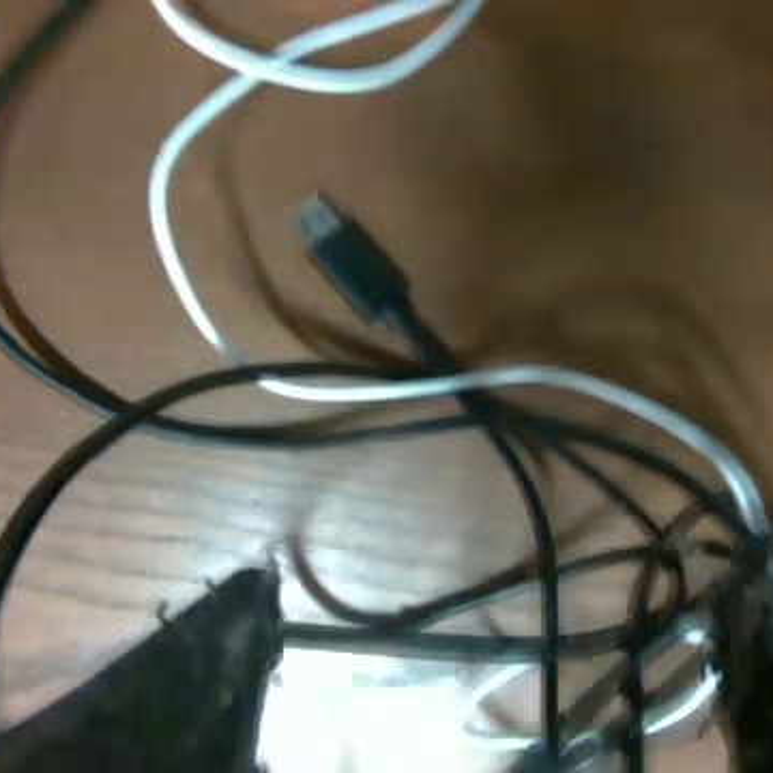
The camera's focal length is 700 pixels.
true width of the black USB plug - 1.8 cm.
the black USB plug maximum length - 4.1 cm.
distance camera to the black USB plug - 20.2 cm.
